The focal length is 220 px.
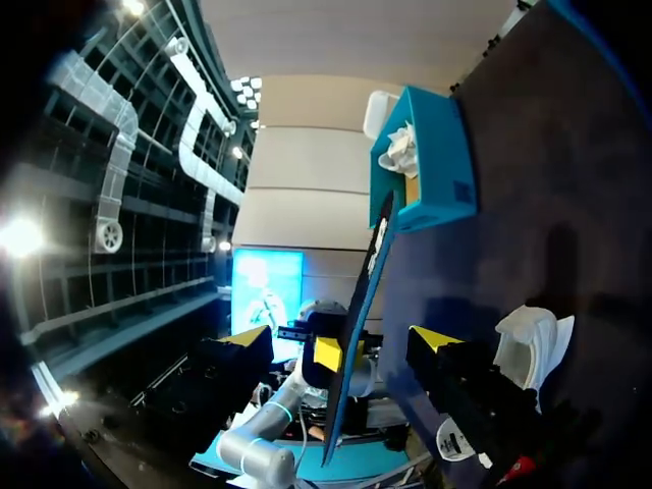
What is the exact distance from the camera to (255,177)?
212.8cm

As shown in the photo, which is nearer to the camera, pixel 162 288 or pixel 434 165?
pixel 434 165

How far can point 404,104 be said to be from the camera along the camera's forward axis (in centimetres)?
42.7

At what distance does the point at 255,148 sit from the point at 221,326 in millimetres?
5191

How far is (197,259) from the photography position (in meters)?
4.837

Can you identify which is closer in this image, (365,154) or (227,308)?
(365,154)

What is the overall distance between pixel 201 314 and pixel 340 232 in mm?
4798

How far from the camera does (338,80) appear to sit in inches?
57.78

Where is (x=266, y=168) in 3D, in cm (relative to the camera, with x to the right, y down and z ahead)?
(-81.9, -90.4, 214.8)

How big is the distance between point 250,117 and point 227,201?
2520mm

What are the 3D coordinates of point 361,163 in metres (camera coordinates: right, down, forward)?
(0.231, -0.985, 2.286)

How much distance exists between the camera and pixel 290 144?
218.9 cm

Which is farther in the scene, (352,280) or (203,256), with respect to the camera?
(203,256)

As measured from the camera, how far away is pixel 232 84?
3496 mm

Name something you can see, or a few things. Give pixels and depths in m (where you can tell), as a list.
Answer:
- teal box [437,174]: 0.358 m
- insole [362,295]
- shoe [525,341]

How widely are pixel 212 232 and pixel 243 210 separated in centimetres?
412.0

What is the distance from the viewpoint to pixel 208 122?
12.931ft

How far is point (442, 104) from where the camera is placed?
37.4 cm
